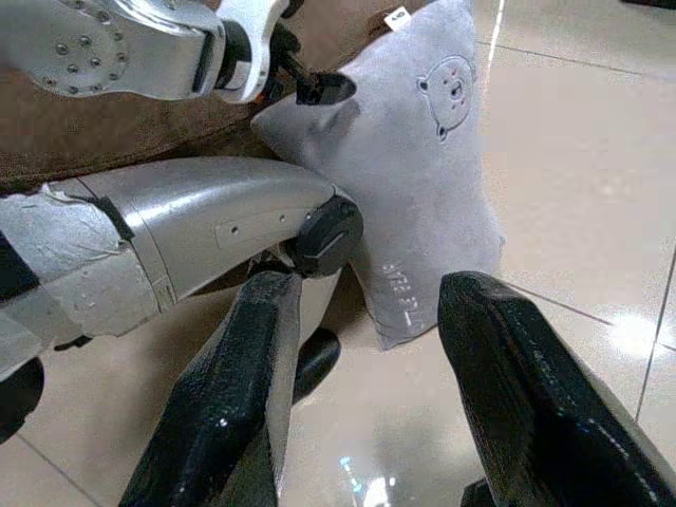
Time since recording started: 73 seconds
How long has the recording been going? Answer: 73 seconds
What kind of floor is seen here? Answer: Shiny, light-coloured tiles
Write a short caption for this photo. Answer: Robot beside a grey bear cushion
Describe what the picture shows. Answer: Two dark gripper fingers reach toward a grey cushion with a bear face on it, next to silver robot parts and a brown piece of furniture.
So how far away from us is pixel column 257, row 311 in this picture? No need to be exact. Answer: 7 centimeters
